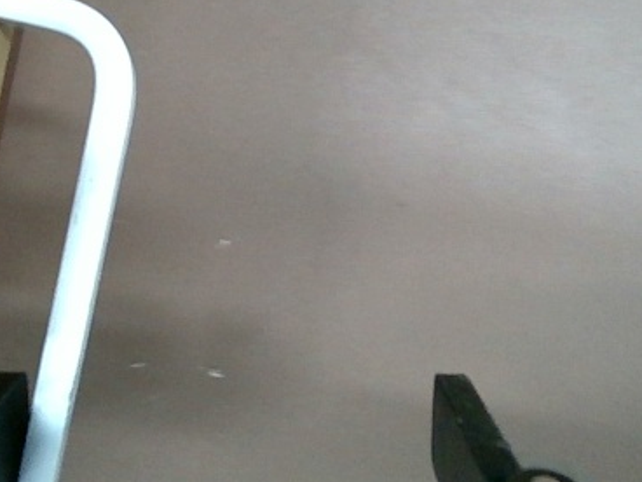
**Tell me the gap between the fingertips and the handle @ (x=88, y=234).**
It measures 6.4 centimeters.

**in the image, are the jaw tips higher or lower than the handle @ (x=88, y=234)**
The jaw tips are lower in the image.

